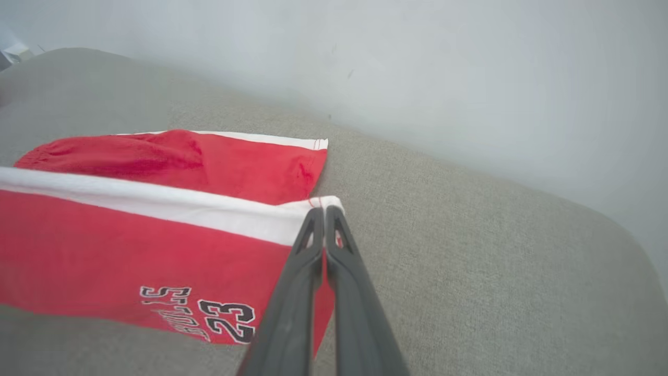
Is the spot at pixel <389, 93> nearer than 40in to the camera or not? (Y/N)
Y.
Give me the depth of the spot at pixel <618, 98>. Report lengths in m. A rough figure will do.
About 0.33m.
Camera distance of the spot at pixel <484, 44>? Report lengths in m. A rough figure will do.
About 0.35m.
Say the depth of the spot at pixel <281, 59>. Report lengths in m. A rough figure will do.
About 0.48m.
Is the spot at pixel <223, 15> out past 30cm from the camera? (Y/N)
Y.
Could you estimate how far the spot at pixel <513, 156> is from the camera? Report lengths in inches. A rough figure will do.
About 18in.
